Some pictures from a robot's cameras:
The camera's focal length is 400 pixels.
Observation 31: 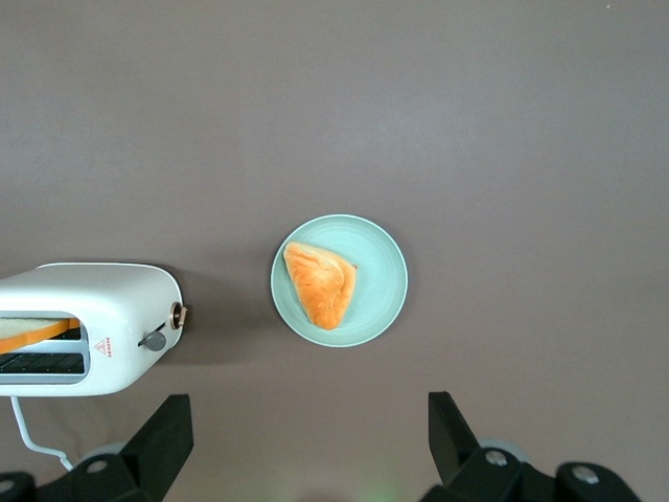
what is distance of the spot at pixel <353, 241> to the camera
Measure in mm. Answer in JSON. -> {"result_mm": 599}
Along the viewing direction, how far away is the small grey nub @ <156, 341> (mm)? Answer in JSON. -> {"result_mm": 479}
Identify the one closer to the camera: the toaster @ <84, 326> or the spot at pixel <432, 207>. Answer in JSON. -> {"result": "toaster @ <84, 326>"}
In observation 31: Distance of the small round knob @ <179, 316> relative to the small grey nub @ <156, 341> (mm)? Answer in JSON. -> {"result_mm": 101}
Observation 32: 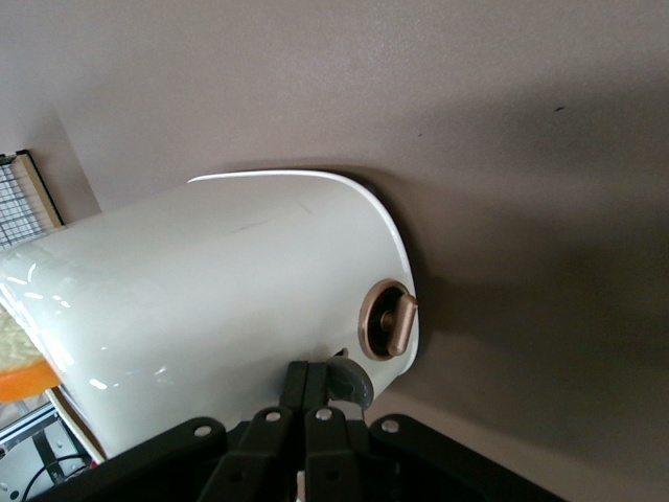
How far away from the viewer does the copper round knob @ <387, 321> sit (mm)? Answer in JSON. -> {"result_mm": 194}
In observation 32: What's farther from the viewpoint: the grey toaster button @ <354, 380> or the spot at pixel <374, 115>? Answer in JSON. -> {"result": "spot at pixel <374, 115>"}
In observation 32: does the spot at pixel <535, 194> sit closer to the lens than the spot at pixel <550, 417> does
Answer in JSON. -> {"result": true}
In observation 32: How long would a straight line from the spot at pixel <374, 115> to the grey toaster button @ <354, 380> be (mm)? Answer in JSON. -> {"result_mm": 131}
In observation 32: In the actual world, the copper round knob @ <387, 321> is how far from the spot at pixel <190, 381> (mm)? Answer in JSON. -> {"result_mm": 93}
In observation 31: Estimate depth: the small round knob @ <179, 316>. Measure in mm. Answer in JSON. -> {"result_mm": 579}
